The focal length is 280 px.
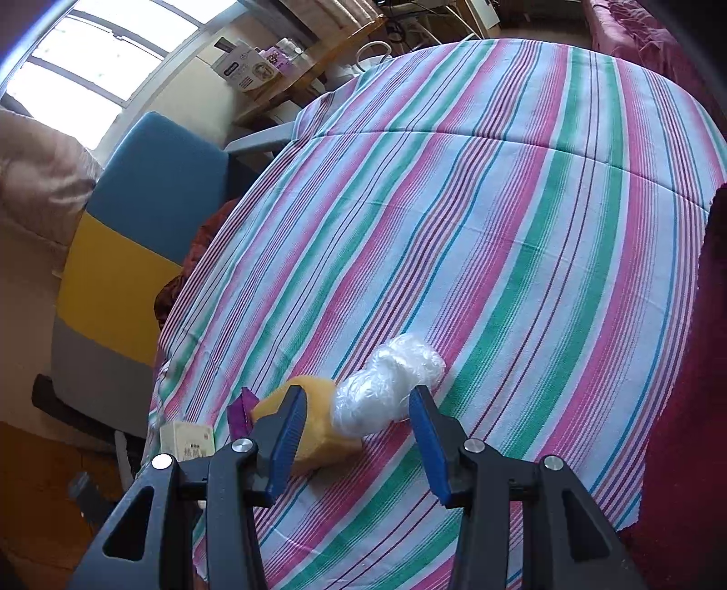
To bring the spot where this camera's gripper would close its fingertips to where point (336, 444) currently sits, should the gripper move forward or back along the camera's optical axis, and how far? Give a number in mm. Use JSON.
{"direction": "forward", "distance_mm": 21}

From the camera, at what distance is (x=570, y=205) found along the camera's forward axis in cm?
13.1

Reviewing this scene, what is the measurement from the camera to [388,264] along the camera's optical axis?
0.20 metres

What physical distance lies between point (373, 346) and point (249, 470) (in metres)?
0.13

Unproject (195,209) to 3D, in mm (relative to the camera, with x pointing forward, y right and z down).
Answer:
(699, -493, -327)

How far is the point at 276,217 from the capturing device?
12.64 inches

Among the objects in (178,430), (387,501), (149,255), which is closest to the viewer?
(387,501)

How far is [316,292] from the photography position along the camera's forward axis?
23.8 cm

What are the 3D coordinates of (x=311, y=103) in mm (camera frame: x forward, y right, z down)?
(409, -86, -403)

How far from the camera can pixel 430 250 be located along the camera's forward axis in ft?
0.60

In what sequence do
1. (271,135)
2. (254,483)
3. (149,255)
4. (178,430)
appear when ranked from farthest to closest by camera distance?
(149,255)
(271,135)
(178,430)
(254,483)

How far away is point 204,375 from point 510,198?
369mm

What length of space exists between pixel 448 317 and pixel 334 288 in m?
0.10

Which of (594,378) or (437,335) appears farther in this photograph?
(437,335)

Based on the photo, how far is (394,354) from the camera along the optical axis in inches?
5.67

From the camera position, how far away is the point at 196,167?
653 mm

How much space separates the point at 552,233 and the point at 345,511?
0.22 metres

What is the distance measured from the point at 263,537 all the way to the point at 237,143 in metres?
0.92

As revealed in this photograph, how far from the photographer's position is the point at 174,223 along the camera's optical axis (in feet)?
2.22

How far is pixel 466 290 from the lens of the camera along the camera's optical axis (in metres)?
0.16

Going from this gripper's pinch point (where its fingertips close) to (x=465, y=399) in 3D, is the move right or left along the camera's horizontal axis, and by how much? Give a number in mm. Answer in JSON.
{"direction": "right", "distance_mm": 58}

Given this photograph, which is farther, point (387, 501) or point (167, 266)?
point (167, 266)

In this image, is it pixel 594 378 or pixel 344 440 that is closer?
pixel 594 378

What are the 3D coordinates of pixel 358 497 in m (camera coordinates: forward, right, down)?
(0.154, 0.001, 0.117)

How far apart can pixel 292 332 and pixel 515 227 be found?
0.19 m

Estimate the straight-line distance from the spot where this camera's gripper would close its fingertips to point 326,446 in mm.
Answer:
46

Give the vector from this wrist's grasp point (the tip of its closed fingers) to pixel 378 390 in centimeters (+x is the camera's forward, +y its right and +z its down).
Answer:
(0.0, 0.9, -0.2)
